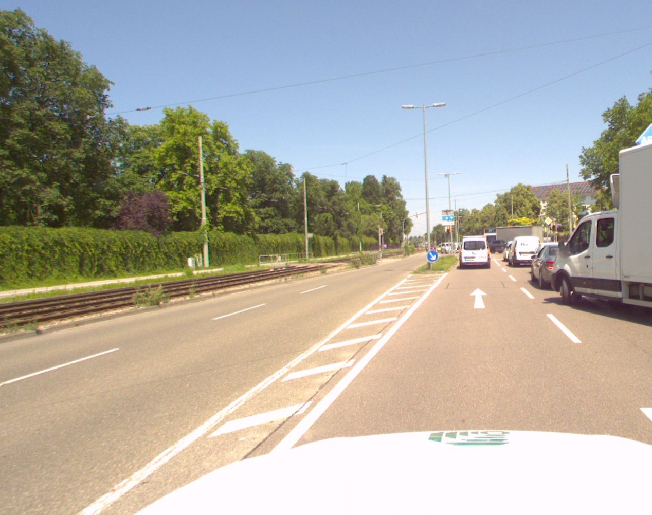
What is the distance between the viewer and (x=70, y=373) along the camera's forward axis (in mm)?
7494

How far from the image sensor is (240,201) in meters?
51.5

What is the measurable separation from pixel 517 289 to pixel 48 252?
24.2m

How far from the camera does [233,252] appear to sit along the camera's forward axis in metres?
49.4

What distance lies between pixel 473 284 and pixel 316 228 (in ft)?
211

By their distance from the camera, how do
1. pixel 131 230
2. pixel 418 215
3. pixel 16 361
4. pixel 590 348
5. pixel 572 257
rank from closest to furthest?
1. pixel 590 348
2. pixel 16 361
3. pixel 572 257
4. pixel 131 230
5. pixel 418 215

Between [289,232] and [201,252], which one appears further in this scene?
[289,232]

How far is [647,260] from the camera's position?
787 centimetres

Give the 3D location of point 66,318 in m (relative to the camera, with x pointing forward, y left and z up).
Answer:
(15.19, 6.26, -1.52)

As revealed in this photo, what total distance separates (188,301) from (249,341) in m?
9.13

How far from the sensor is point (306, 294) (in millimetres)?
17311

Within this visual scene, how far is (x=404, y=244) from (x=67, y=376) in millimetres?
59279

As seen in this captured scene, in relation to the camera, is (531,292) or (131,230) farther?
(131,230)

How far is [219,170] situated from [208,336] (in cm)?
4240

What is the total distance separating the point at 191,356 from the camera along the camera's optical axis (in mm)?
7865

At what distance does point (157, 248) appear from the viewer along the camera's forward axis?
38.5 m

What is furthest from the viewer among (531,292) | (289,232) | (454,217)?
(289,232)

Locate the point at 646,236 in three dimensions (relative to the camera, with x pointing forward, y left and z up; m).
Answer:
(7.85, -5.74, 0.35)

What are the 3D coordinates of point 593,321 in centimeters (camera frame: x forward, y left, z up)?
(837, -493, -121)

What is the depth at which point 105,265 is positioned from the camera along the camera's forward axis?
33553 millimetres

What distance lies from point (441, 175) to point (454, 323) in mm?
43454

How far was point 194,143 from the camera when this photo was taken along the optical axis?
50194 mm

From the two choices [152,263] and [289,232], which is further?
[289,232]
